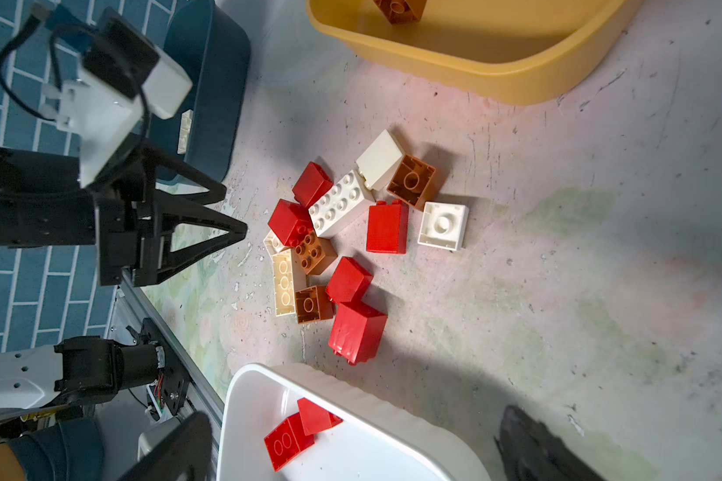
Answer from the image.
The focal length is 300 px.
What is the current distance between the fingertips and the red lego seen at [388, 216]?
A. 69 cm
B. 135 cm
C. 18 cm
D. 35 cm
Answer:
C
Determine the lateral and vertical displacement of the end effector required to align it with the brown lego seen at [402, 10] in the gripper's own frame.
A. left 5 cm and down 15 cm
B. left 5 cm and up 15 cm
C. right 5 cm and down 15 cm
D. right 5 cm and up 15 cm
Answer:
D
would 50 cm of forward travel leave the gripper short of the brown lego seen at [402, 10]
A. Yes
B. No
Answer:
B
